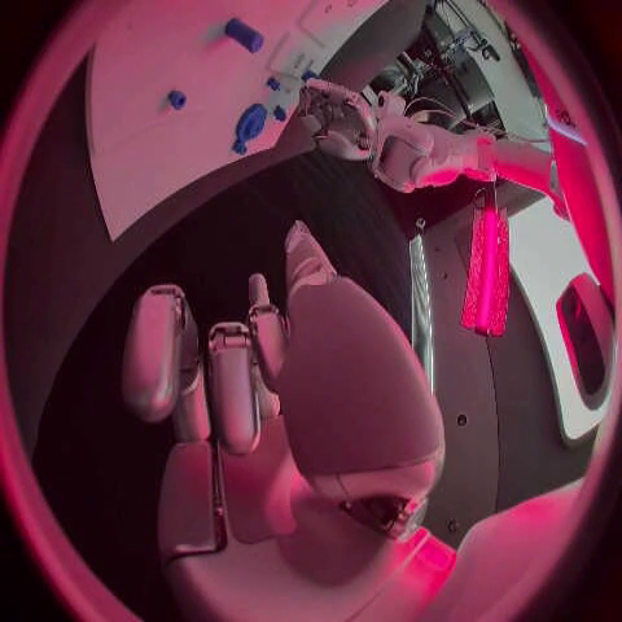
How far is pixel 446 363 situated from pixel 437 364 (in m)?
0.08

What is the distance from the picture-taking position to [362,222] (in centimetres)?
154.4

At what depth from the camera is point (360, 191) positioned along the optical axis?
1749 mm

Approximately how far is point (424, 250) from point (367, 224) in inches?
47.43

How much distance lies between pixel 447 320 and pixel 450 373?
0.46 metres

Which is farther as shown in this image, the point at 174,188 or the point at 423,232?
the point at 423,232

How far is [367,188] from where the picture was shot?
75.77 inches

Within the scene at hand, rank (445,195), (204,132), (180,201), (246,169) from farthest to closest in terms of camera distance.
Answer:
1. (445,195)
2. (246,169)
3. (180,201)
4. (204,132)

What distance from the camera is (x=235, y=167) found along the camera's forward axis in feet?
1.03

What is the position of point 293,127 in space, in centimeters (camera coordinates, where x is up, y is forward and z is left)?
(39.6, 37.1, 3.5)

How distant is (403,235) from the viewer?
7.835 feet

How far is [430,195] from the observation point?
202.7 cm

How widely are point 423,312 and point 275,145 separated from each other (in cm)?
186.9

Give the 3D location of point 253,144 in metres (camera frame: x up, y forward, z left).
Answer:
(0.273, 0.286, 0.108)

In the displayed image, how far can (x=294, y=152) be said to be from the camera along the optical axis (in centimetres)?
53.3

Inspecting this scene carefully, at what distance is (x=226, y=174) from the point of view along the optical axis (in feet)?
1.00

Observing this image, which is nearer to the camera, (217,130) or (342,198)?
(217,130)

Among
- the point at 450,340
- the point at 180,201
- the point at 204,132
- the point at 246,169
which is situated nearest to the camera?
the point at 204,132

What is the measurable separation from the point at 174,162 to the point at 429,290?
7.299ft

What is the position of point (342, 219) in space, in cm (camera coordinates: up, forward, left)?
(59.5, 132.9, -29.6)

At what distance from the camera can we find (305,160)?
1.19 m

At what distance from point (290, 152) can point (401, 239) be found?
226.4 centimetres

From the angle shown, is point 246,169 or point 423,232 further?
point 423,232
